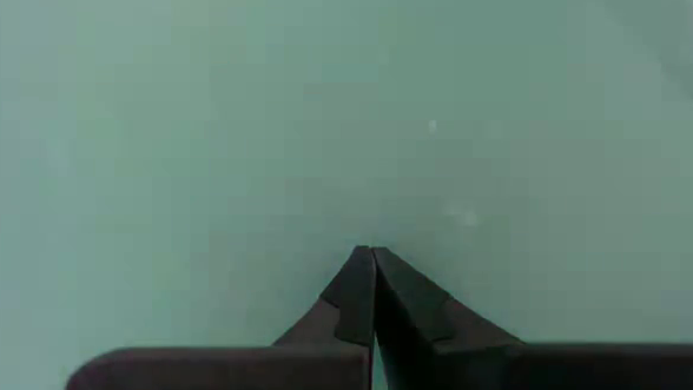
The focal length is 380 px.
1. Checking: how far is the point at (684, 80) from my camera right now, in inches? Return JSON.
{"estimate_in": 4.4}
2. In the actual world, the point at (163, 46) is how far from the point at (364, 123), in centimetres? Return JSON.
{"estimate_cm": 7.6}
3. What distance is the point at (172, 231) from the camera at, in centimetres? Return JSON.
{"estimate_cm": 11.3}
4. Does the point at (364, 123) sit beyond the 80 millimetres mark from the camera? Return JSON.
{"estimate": true}
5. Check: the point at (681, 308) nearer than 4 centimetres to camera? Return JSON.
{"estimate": false}
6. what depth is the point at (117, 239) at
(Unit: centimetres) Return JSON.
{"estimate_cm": 11.4}
